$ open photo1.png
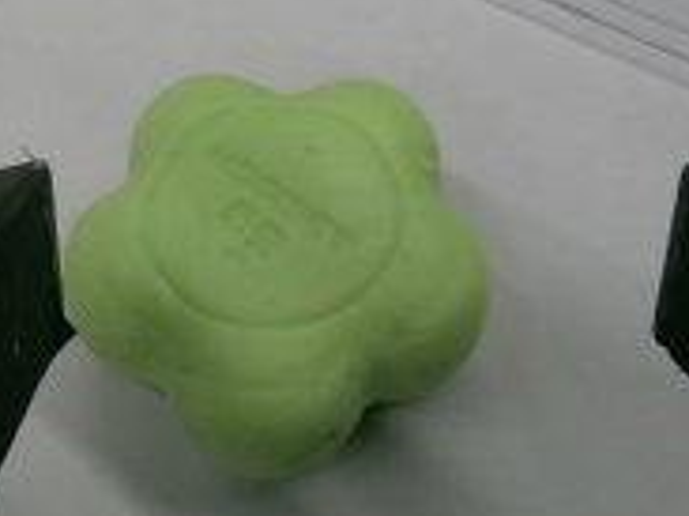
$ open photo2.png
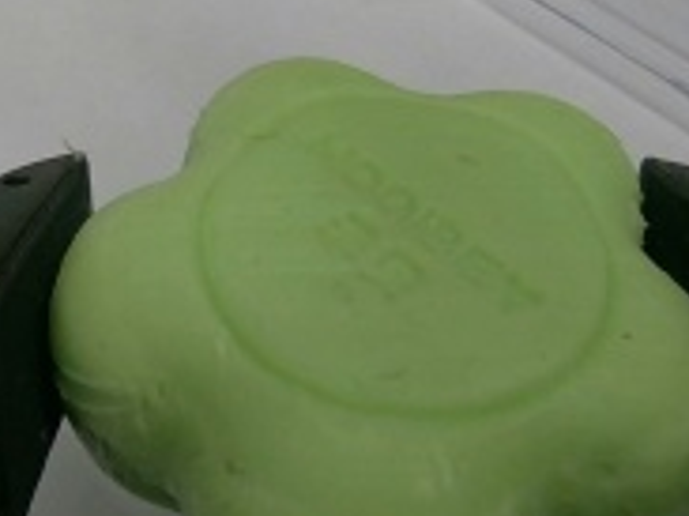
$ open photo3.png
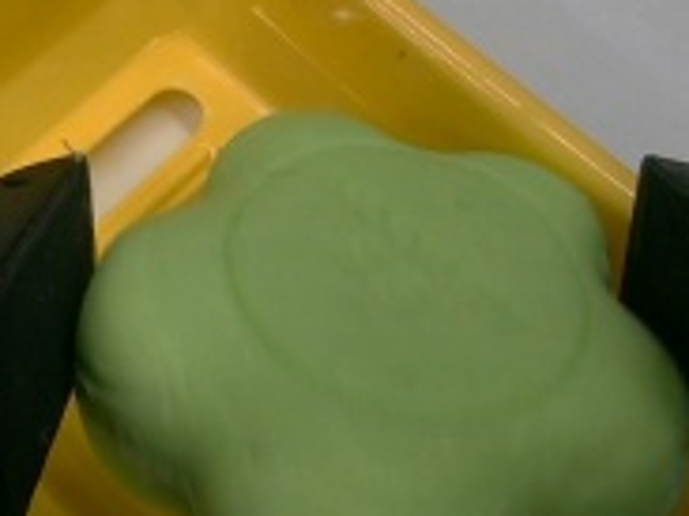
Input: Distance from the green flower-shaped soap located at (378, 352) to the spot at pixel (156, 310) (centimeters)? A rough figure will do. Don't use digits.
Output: two centimetres
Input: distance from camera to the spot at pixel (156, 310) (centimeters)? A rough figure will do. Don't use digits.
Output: eight centimetres
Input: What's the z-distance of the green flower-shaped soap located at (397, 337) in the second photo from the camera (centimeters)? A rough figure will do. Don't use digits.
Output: seven centimetres
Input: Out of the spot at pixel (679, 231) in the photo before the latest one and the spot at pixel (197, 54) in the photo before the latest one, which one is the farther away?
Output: the spot at pixel (197, 54) in the photo before the latest one
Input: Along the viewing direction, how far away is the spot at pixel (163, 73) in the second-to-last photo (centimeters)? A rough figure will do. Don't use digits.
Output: fifteen centimetres
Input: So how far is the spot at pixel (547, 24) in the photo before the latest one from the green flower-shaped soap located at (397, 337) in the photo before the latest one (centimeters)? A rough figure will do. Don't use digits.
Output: twelve centimetres
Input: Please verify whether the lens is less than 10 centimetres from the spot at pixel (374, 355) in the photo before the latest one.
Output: yes
